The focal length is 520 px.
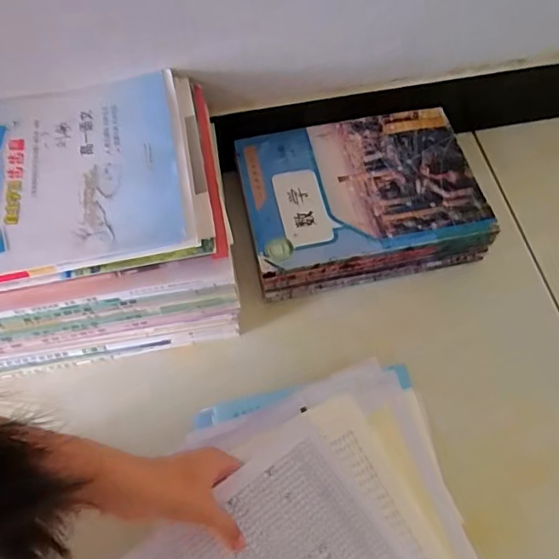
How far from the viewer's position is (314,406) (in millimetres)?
492

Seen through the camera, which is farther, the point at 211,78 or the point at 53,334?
the point at 211,78

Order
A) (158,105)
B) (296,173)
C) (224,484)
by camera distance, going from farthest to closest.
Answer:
(296,173) > (158,105) > (224,484)

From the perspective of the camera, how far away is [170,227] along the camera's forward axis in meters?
0.43

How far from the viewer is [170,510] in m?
0.37

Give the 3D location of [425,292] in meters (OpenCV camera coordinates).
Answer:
(0.163, 0.015, 0.578)

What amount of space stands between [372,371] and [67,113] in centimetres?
38.5

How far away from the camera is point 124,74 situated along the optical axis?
1.684ft

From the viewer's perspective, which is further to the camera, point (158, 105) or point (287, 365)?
point (287, 365)

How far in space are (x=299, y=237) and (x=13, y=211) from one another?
272 mm

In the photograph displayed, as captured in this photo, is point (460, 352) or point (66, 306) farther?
point (460, 352)

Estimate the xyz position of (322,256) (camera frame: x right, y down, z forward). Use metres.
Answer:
(0.044, -0.024, 0.535)

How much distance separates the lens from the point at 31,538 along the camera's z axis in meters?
0.26

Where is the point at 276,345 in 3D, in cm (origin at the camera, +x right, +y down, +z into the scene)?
(-0.3, 7.6, 60.1)

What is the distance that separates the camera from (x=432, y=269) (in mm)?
592

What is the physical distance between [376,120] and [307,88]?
0.10 m

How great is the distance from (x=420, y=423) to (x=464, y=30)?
16.10 inches

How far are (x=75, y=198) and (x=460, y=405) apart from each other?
421 mm

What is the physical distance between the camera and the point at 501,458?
504mm

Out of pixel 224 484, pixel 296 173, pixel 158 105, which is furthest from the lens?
pixel 296 173

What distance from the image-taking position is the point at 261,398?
1.632 ft

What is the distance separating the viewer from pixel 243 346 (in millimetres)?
601

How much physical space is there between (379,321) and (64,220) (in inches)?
13.46
